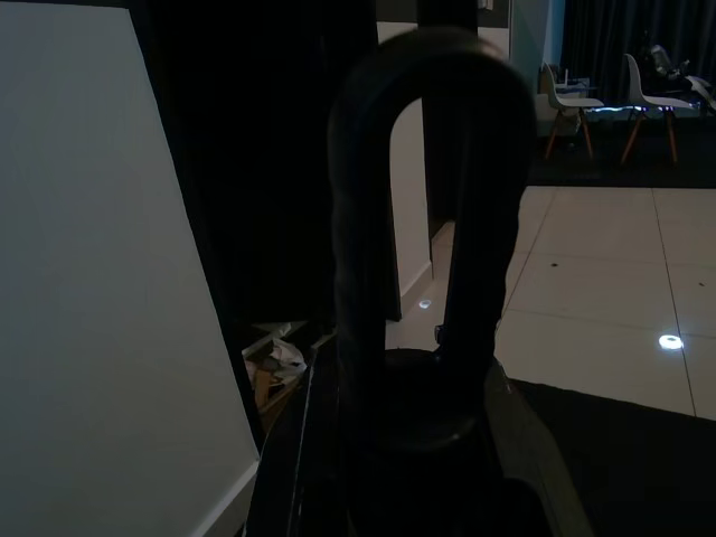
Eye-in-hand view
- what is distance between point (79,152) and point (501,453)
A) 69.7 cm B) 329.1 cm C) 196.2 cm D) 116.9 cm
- A)
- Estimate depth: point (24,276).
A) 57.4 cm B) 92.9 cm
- A)
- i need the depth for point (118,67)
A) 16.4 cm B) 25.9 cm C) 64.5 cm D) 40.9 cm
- C)
